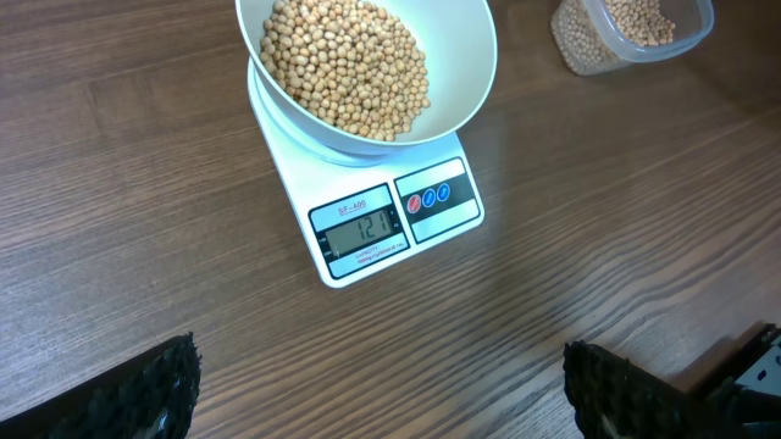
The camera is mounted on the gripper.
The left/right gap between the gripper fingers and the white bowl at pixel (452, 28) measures 5 cm right.
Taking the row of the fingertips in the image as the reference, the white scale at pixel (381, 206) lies above it.
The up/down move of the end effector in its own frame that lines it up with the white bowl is 7 cm up.
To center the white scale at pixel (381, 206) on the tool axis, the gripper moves 1 cm left and 5 cm down.
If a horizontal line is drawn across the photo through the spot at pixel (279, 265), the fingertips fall below it.
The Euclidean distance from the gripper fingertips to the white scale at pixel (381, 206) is 22 cm.
